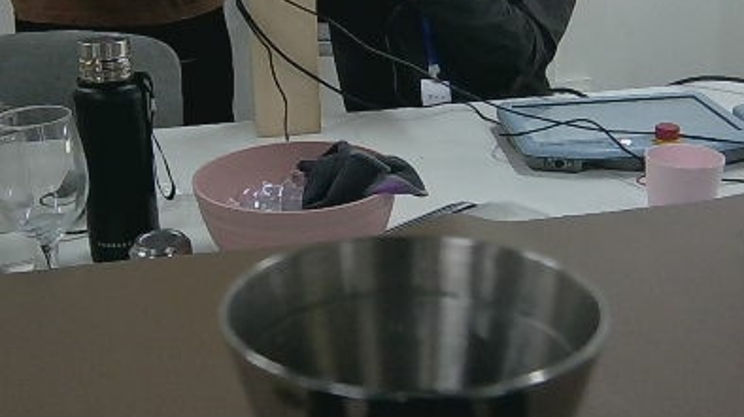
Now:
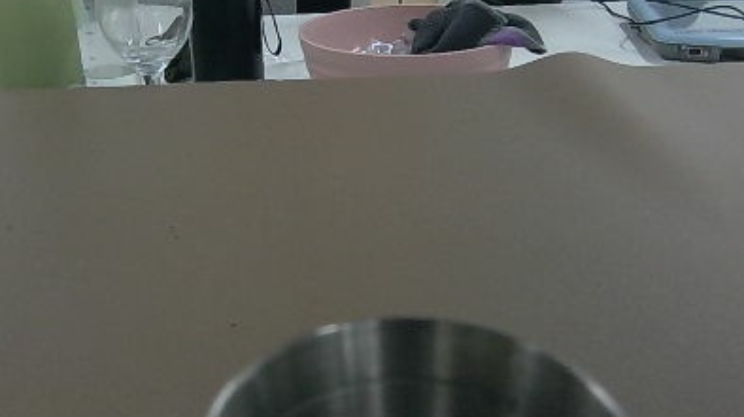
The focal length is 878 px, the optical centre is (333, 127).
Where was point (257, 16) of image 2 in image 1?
[150, 165]
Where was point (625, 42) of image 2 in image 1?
[497, 151]
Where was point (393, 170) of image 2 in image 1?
hidden
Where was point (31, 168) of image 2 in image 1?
out of view
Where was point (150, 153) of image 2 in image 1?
[60, 364]
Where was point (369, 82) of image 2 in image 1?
[266, 253]
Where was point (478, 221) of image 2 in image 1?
out of view
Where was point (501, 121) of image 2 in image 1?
hidden
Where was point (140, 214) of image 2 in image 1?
out of view
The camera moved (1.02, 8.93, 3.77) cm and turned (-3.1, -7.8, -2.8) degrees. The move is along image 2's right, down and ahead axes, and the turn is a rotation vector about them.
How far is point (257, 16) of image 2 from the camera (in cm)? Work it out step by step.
Same point in image 1: (150, 165)
Lens distortion: small
With the camera's turn undone = (150, 165) rotated by (3.1, 7.8, 2.8) degrees = (272, 111)
Parallax in y = 111 - 16 = 95 px
Pixels from centre = 111 - 127 = -16 px
Depth = (focal length × move down - pixels from centre × move ahead) / parallax = (878 × 8.93 - (-16) × 3.77) / 95 = (7840.54 - (-60.32)) / 95 = 7900.86 / 95 = 83.2 cm
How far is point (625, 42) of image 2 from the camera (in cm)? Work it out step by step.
Same point in image 1: (497, 151)
Lens distortion: small
With the camera's turn undone = (497, 151) rotated by (3.1, 7.8, 2.8) degrees = (624, 115)
Parallax in y = 115 - 42 = 73 px
Pixels from centre = 115 - 127 = -12 px
Depth = (focal length × move down - pixels from centre × move ahead) / parallax = (878 × 8.93 - (-12) × 3.77) / 73 = (7840.54 - (-45.24)) / 73 = 7885.78 / 73 = 108.0 cm
